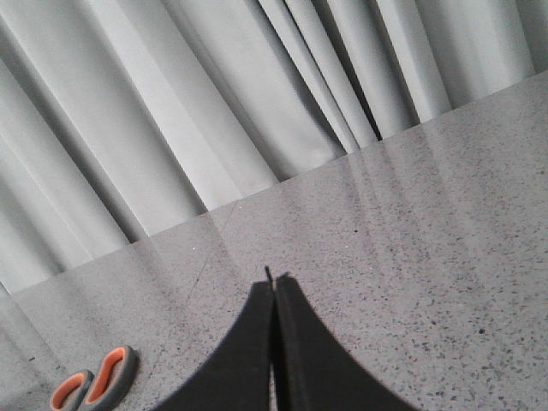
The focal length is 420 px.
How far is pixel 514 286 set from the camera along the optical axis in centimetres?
24.0

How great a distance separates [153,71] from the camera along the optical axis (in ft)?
1.978

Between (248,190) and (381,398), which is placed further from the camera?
(248,190)

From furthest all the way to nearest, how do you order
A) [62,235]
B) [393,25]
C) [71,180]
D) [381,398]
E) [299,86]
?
1. [62,235]
2. [71,180]
3. [299,86]
4. [393,25]
5. [381,398]

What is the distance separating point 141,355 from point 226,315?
0.267 feet

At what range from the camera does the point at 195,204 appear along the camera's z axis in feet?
2.310

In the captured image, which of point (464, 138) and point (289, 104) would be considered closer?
point (464, 138)

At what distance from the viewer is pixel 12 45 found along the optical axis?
64.1cm

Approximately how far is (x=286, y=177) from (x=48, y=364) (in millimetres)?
402

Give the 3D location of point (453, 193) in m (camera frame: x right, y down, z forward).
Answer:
(0.154, -0.002, 0.367)

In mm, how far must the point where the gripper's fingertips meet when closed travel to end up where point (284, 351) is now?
36

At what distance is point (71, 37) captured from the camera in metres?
0.617

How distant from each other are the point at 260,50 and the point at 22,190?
1.601 ft

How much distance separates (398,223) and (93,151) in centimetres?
49.6

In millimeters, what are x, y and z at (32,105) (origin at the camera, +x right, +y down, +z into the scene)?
(-386, -143, 666)

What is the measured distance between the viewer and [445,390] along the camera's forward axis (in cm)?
20.1

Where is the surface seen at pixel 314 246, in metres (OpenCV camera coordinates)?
(0.036, 0.047, 0.398)

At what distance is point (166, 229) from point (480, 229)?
0.517 m

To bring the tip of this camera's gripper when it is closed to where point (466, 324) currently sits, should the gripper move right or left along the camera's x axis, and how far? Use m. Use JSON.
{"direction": "right", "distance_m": 0.103}

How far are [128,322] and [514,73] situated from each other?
57.0 cm

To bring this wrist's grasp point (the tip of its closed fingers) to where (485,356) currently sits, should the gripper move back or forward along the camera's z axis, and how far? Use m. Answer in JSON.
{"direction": "forward", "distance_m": 0.091}

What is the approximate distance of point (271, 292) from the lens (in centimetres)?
10.3

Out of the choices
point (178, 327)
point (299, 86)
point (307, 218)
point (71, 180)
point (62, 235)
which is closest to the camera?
point (178, 327)

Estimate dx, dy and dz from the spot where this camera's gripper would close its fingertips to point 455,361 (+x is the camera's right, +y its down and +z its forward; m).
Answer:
(0.089, 0.051, 0.096)

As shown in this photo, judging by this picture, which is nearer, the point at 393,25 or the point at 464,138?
the point at 464,138

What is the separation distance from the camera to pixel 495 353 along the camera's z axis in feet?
0.678

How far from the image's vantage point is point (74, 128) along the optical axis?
2.217 feet
